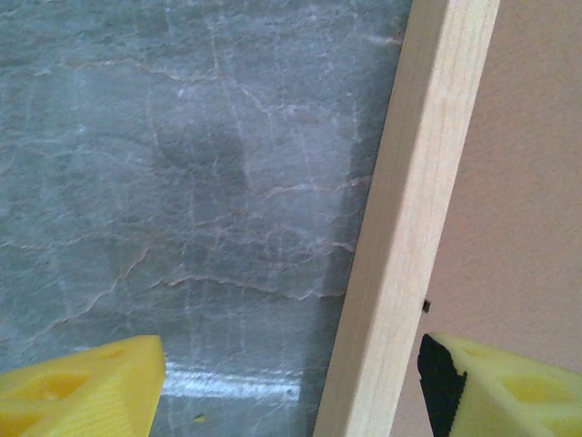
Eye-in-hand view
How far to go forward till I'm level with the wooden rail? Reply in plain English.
Along the gripper's pointing direction, the wooden rail lies ahead of the fingertips by 4.5 centimeters.
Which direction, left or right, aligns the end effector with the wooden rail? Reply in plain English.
To center on the wooden rail, the arm must translate right.
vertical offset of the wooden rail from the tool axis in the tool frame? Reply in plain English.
The TCP, moving up or down in the tool frame to center on the wooden rail, needs to go 2.4 centimeters up.
